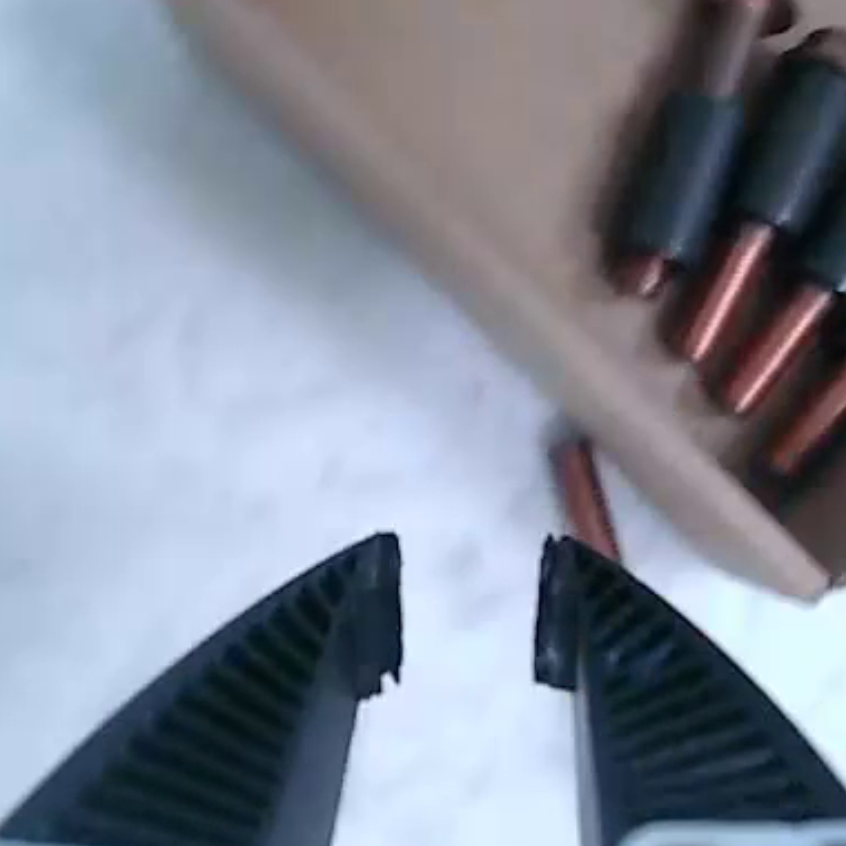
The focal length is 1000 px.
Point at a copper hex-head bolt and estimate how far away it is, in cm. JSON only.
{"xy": [749, 5], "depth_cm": 20.3}
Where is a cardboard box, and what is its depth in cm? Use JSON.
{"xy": [461, 38], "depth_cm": 20.7}
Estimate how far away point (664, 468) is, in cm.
17.4
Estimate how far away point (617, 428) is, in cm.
17.9
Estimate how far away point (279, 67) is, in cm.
16.8
